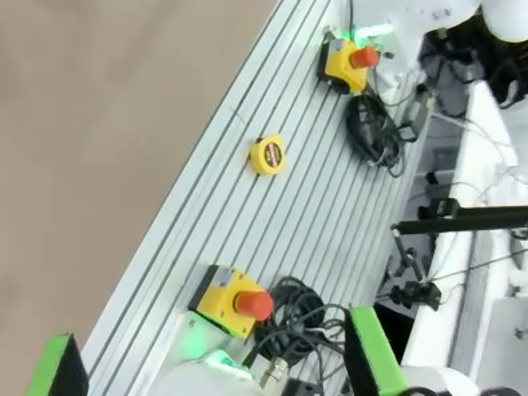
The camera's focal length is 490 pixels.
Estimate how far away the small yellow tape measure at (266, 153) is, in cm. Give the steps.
Physical size ~ 5.9 cm
Edge pixels: (266, 136), (268, 174)
Size in pixels = sqrt((268 - 266)**2 + (174 - 136)**2) = 38 px
Distance from the camera = focal length * physical size / size in pixels = 490 * 5.9 / 38 = 76.1 cm
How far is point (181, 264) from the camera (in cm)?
65.8
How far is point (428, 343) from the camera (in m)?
0.897
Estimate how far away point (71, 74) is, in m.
0.419
